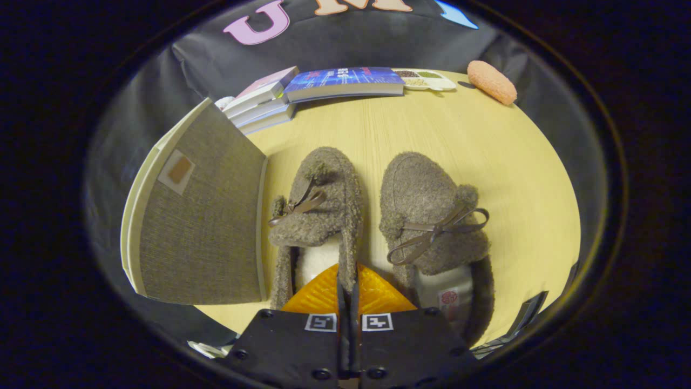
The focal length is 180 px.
Checking the spot at x=277, y=117 against the spot at x=204, y=188, the farther from the camera turns out to be the spot at x=277, y=117.
Along the camera's viewing axis, the spot at x=268, y=290 is 0.188m out.
Measured in 3D, the distance from the spot at x=277, y=117 to the spot at x=402, y=327 is 0.432m.
From the lens, the spot at x=244, y=142 is about 0.219m away.
